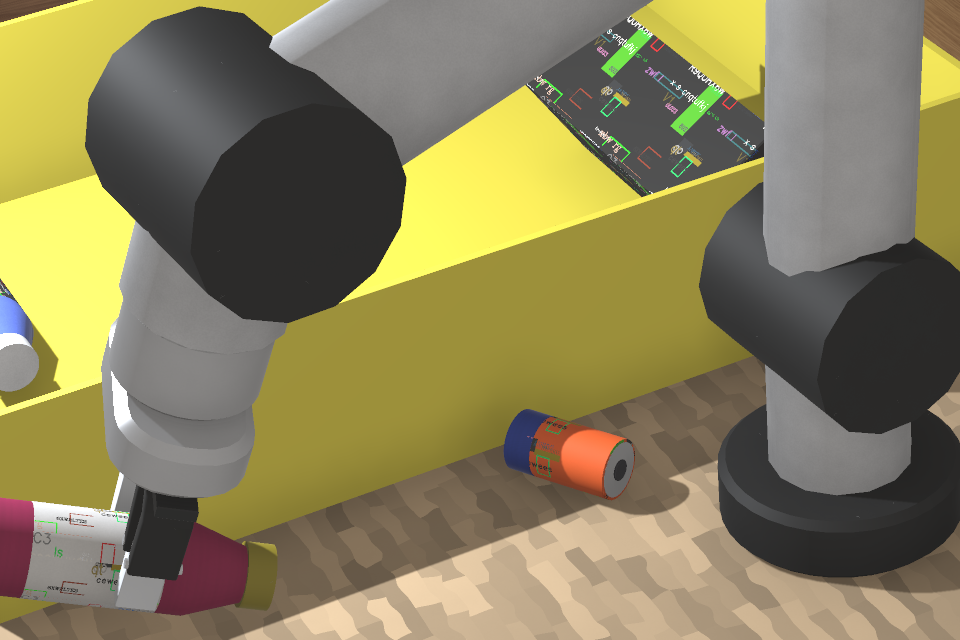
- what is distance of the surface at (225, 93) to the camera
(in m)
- Somewhere near 1.20 m.
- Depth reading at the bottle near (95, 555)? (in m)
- The camera is 1.34 m from the bottle near (95, 555).
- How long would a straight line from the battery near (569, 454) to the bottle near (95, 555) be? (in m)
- Around 0.33 m, point to point.
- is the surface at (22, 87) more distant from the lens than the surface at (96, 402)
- Yes
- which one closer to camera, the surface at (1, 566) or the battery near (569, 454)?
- It's the surface at (1, 566).
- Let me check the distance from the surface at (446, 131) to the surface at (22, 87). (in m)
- Estimated: 0.67 m.
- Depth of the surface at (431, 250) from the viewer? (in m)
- About 1.82 m from the camera.
